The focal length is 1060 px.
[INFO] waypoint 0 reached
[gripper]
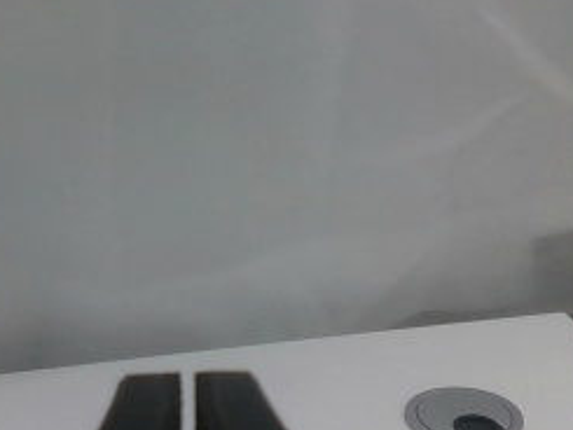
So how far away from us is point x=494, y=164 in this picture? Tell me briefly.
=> The depth is 27.0 in.
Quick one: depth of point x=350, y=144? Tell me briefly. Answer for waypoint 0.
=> 25.4 in from the camera.
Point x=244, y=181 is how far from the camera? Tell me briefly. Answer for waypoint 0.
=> Somewhere near 24.8 in.
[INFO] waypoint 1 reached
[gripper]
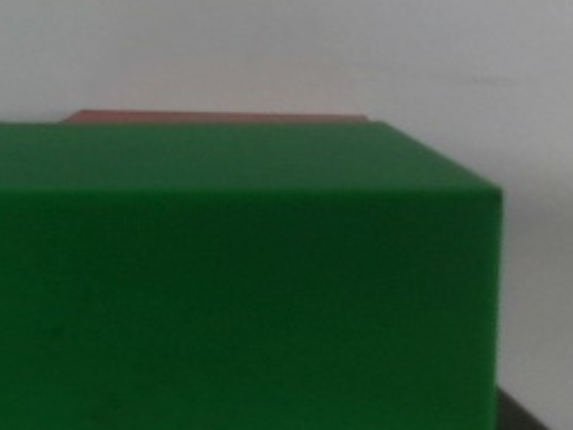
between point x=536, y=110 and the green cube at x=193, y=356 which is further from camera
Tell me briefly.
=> The more distant is point x=536, y=110.
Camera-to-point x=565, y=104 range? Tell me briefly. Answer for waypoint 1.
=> I'd estimate 7.3 in.
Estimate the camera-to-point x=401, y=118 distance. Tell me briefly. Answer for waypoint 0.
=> 25.7 in.
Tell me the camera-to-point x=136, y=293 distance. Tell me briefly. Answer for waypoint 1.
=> Close to 3.5 in.
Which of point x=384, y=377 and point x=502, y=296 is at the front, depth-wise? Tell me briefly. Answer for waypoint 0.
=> I'd say point x=384, y=377.
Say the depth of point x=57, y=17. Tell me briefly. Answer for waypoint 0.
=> It's roughly 21.9 in from the lens.
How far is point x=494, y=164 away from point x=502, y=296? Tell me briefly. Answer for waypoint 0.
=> I'd say 3.6 in.
